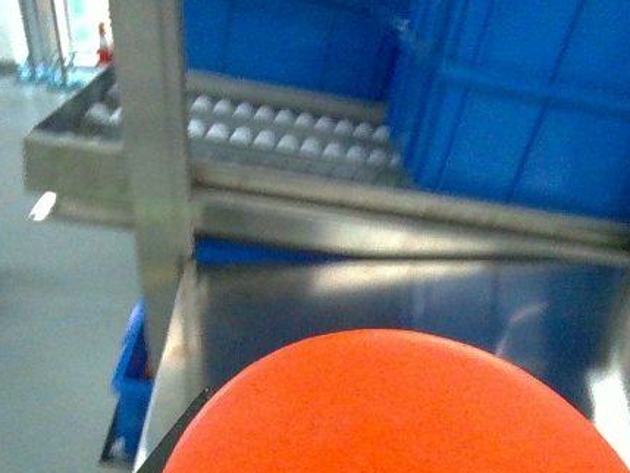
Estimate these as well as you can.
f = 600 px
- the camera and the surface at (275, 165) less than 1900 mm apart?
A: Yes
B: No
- A
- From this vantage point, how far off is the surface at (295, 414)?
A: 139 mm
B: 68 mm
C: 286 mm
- B
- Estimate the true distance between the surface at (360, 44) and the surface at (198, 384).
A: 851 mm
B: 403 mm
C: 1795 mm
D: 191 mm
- A
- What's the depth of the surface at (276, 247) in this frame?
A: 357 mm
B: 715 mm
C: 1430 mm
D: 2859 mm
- B
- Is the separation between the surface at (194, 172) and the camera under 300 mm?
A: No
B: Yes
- A
